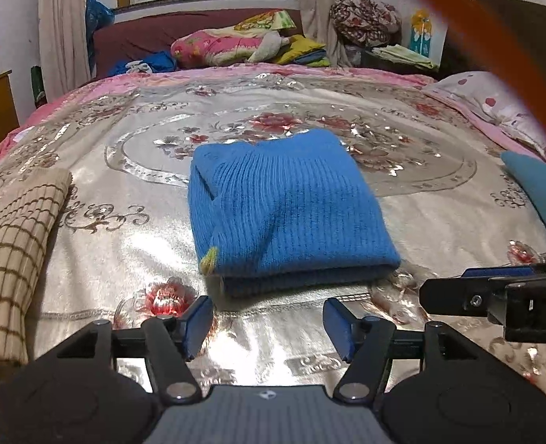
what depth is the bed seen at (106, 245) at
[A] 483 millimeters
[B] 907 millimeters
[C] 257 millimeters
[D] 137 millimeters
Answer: [C]
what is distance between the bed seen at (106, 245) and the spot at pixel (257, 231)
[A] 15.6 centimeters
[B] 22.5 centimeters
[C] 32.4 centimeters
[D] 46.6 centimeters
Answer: [A]
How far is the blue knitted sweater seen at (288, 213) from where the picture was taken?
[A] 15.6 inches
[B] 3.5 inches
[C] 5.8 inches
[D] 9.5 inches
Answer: [D]
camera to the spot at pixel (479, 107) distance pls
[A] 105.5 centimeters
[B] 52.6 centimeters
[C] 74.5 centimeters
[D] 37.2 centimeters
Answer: [C]
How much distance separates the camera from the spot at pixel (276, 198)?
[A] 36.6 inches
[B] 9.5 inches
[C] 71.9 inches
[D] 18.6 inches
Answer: [B]
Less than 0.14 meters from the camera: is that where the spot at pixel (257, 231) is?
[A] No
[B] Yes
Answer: [A]
